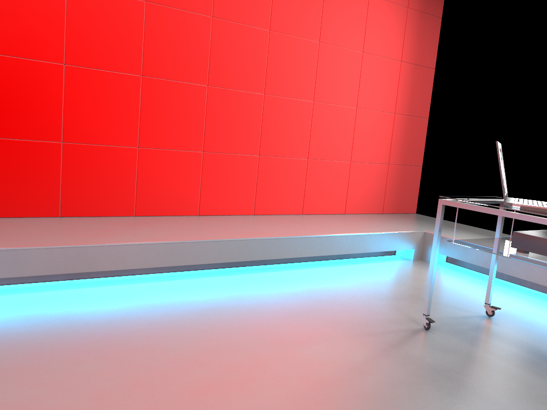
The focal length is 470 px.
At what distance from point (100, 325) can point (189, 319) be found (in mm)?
403

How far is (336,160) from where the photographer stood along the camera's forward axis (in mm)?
4353

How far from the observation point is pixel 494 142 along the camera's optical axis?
429 cm

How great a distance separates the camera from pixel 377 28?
4.36m

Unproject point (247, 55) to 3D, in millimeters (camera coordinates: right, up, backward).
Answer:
(-203, 1174, -3711)

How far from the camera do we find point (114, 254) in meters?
2.61

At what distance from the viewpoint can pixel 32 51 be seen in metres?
2.94

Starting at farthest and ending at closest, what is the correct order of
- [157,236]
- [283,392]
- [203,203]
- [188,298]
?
1. [203,203]
2. [157,236]
3. [188,298]
4. [283,392]

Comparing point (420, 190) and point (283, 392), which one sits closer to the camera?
point (283, 392)

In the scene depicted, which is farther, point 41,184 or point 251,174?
point 251,174

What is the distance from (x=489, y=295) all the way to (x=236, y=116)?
2212 millimetres

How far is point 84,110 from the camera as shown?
10.3 ft

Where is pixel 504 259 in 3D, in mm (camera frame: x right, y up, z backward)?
(1639, -389, -3361)

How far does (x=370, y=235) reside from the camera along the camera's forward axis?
3627 mm

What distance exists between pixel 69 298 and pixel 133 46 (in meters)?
1.77

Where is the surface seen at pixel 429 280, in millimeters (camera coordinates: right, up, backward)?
(793, -384, -2406)

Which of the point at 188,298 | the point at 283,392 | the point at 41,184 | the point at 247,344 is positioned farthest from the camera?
the point at 41,184

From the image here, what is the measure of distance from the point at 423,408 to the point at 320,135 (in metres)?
2.87

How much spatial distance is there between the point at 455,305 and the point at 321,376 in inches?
54.3

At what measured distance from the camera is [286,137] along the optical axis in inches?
158

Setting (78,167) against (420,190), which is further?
(420,190)

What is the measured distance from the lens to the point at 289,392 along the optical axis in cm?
171

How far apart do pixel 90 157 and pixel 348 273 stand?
6.42ft
